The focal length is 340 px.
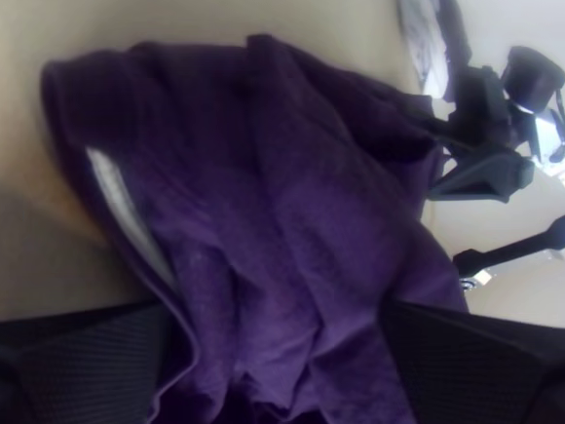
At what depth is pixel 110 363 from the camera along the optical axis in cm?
6.2

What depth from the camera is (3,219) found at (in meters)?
0.06

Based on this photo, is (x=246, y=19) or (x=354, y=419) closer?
(x=354, y=419)

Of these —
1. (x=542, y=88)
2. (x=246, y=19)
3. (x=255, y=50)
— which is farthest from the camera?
(x=542, y=88)

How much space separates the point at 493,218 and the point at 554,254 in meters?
0.90

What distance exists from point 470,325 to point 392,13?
57.8cm

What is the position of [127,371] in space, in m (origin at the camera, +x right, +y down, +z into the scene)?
(-0.038, 0.039, 0.069)

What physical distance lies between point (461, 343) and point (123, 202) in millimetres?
89

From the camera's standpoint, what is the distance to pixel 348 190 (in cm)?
9.8

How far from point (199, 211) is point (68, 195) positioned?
0.04 meters

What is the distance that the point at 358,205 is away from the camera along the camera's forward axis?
98mm

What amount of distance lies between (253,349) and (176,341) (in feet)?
0.08

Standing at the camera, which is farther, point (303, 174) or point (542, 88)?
point (542, 88)

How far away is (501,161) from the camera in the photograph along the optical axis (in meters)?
0.25

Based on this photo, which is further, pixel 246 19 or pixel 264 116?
pixel 246 19

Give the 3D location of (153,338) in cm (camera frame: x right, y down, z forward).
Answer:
(-3.5, 3.5, 8.3)

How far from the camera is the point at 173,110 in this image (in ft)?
0.28

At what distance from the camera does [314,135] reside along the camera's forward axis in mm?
99

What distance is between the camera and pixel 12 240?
0.212ft

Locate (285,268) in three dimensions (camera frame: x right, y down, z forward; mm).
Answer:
(1, 17, 97)

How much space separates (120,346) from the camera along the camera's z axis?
0.07 metres

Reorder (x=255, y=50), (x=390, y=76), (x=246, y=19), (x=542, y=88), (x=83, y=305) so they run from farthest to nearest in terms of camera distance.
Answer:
(x=390, y=76)
(x=542, y=88)
(x=246, y=19)
(x=255, y=50)
(x=83, y=305)
